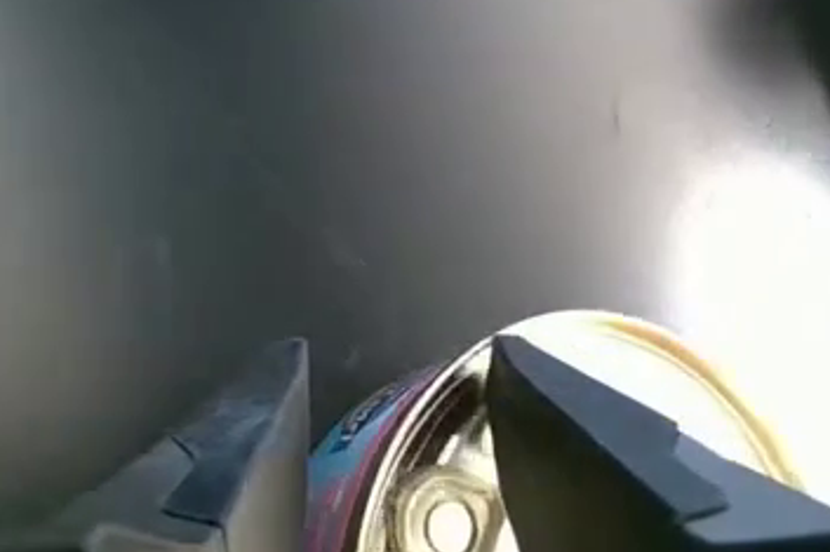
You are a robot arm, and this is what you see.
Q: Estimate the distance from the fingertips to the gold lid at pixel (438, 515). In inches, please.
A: My estimate: 0.8 inches.
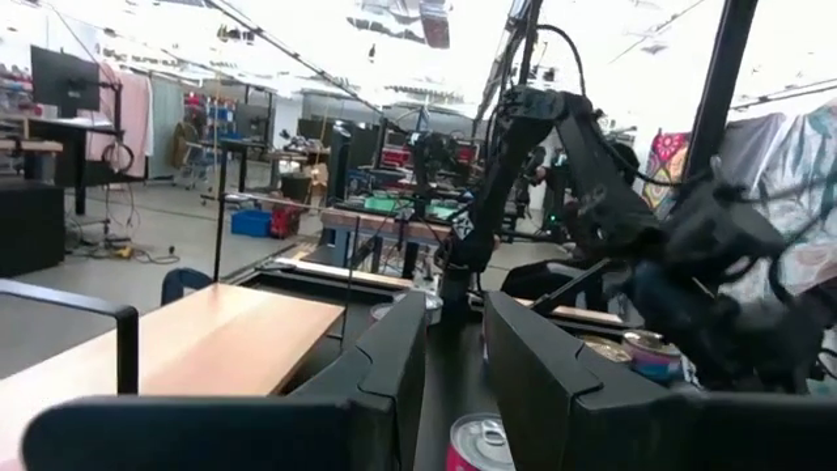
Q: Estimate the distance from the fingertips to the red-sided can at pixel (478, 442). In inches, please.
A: My estimate: 13.6 inches.
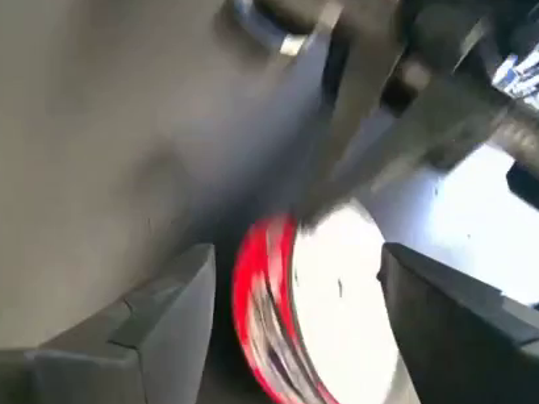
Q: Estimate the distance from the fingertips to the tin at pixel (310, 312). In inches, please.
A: My estimate: 1.9 inches.
